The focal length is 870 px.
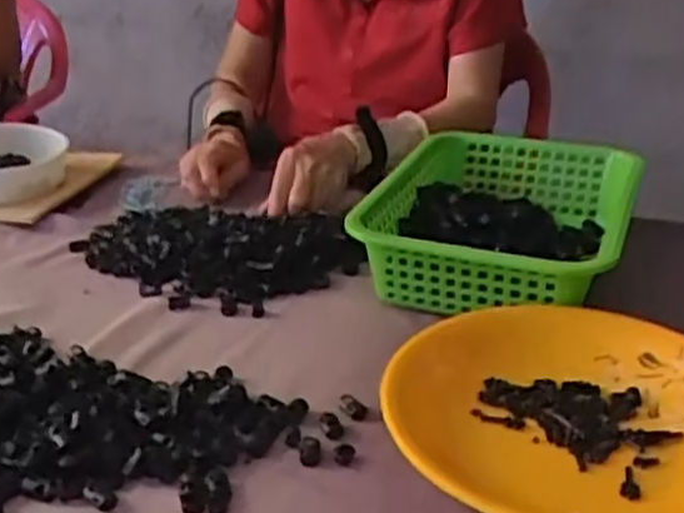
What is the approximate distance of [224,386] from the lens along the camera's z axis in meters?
0.631

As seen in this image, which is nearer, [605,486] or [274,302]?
[605,486]

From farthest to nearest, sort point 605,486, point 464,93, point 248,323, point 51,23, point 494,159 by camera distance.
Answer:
point 51,23 > point 464,93 > point 494,159 > point 248,323 > point 605,486

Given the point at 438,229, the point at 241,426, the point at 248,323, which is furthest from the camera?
the point at 438,229

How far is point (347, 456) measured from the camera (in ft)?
1.857

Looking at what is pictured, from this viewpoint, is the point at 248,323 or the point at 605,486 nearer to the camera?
the point at 605,486

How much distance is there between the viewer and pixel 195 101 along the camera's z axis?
50.18 inches

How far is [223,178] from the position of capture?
3.379 ft

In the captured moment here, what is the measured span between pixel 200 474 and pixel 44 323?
0.888 ft

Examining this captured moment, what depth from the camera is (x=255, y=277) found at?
77.8cm

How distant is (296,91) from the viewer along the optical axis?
111.9 centimetres

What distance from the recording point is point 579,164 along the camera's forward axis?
2.980 feet

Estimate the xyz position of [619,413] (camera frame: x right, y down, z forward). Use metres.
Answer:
(0.191, 0.108, 0.602)

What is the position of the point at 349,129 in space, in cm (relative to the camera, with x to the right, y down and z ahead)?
(0.8, -14.4, 98.3)

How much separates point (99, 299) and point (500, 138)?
0.442m

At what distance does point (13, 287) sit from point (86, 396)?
0.223 metres

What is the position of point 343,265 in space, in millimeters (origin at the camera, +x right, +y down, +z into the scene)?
(1, 9, 806)

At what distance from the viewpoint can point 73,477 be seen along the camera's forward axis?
53.5cm

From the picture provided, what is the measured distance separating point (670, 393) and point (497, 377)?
0.120 m

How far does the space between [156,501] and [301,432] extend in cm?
10.6

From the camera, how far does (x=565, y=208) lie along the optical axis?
3.020 ft

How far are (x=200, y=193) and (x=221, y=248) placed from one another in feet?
0.487

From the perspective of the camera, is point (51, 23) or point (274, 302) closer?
point (274, 302)
